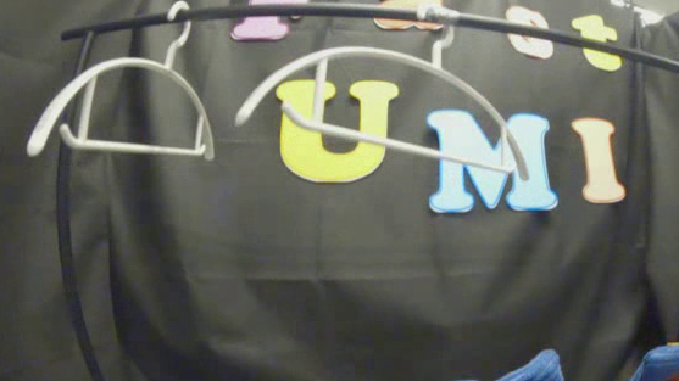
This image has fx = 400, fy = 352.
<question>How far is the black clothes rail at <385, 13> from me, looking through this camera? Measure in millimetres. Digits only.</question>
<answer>400</answer>
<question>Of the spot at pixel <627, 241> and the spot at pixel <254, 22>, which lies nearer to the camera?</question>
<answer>spot at pixel <627, 241></answer>
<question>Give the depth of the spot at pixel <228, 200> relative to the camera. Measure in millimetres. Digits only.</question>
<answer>980</answer>
